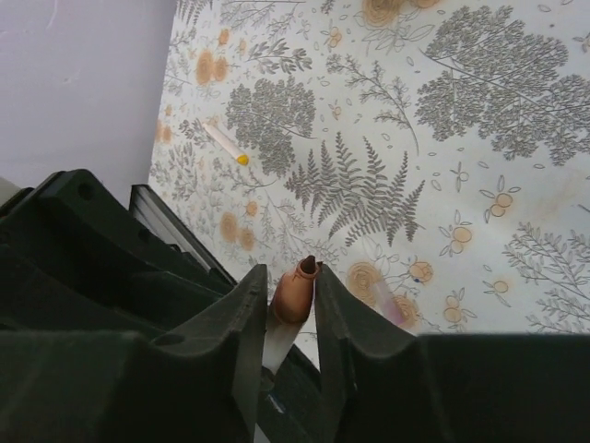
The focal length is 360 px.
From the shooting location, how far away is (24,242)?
0.466 ft

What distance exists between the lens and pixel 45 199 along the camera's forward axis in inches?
5.80

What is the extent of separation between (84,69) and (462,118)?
0.540 metres

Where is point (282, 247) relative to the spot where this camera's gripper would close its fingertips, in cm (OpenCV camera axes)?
(-1.3, 0.5, 25.0)

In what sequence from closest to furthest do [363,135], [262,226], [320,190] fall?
[363,135] < [320,190] < [262,226]

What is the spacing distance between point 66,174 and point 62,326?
0.216ft

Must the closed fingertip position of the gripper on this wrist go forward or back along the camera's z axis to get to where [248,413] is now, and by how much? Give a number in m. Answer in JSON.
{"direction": "back", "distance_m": 0.045}

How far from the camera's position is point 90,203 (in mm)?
156

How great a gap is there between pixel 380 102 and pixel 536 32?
0.372 ft

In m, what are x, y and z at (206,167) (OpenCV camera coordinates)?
(-0.124, -0.080, 0.502)

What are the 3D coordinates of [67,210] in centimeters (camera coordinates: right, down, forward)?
(-9.5, -0.6, 14.9)

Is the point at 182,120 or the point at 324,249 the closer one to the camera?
the point at 324,249

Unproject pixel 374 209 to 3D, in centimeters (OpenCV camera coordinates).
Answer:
(6.8, -1.3, 31.1)

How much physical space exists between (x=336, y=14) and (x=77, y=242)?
292mm

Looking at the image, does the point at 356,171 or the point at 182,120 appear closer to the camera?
the point at 356,171

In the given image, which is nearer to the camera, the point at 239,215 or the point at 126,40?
the point at 239,215

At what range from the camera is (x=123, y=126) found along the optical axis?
0.611 meters

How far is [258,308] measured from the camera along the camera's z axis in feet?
0.394

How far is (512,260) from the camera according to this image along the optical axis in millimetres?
237

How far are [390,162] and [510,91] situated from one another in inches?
3.78

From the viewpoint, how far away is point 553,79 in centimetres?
21.5

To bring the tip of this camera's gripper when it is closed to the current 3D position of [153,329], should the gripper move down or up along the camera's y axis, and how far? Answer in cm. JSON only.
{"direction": "down", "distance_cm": 2.4}

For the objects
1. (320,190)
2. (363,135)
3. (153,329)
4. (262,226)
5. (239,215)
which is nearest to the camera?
(153,329)

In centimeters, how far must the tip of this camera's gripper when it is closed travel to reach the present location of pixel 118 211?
8.5

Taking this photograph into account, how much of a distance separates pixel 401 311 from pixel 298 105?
222mm

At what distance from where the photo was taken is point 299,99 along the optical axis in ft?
1.202

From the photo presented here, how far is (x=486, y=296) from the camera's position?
0.822 feet
